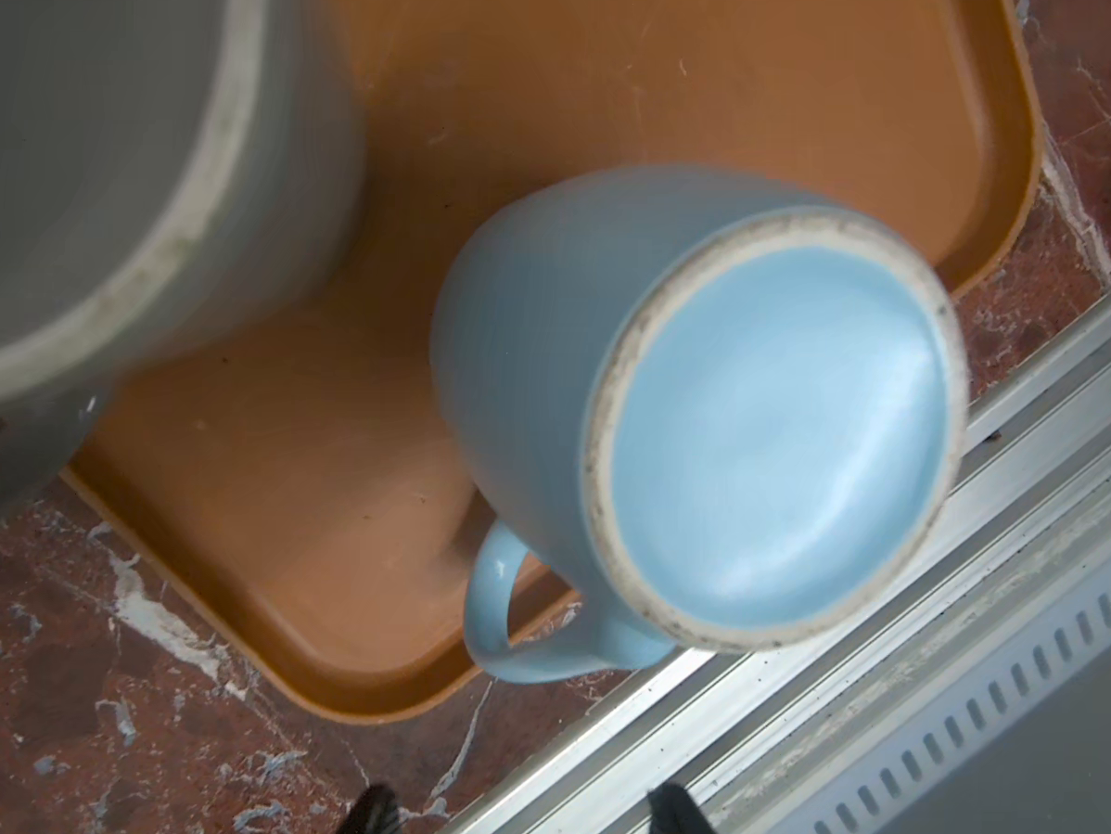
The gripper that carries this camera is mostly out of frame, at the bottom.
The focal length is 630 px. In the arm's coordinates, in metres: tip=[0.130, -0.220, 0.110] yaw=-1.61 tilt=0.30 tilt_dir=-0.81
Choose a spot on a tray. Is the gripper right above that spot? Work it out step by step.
Tray: at (791, 44)
Where the gripper would land: (458, 598)
Gap right in the picture: about 0.098 m
Gap up in the picture: about 0.135 m
Picture right, in the arm's axes = (cos(yaw), sin(yaw)) = (cos(-1.61), sin(-1.61)) = (-0.039, -0.999)
Picture up, in the arm's axes = (-sin(yaw), cos(yaw)) = (0.999, -0.039)
Move = gap right * picture right + gap up * picture up = 0.098 * (-0.039, -0.999) + 0.135 * (0.999, -0.039) = (0.131, -0.103) m
New position = tip + move = (0.130, -0.220) + (0.131, -0.103) = (0.261, -0.323) m
Length of the move = sqrt(0.131^2 + (-0.103)^2) = 0.167 m
Lined up (within 0.02 m)? 0.167 >= 0.02, so no
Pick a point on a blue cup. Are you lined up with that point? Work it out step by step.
Blue cup: at (698, 362)
Where the gripper would land: (458, 598)
Gap right in the picture: about 0.022 m
Gap up in the picture: about 0.065 m
Picture right, in the arm's axes = (cos(yaw), sin(yaw)) = (cos(-1.61), sin(-1.61)) = (-0.039, -0.999)
Picture up, in the arm's axes = (-sin(yaw), cos(yaw)) = (0.999, -0.039)
Move = gap right * picture right + gap up * picture up = 0.022 * (-0.039, -0.999) + 0.065 * (0.999, -0.039) = (0.064, -0.025) m
New position = tip + move = (0.130, -0.220) + (0.064, -0.025) = (0.194, -0.245) m
Length of the move = sqrt(0.064^2 + (-0.025)^2) = 0.069 m
Lined up (within 0.02 m)? 0.069 >= 0.02, so no
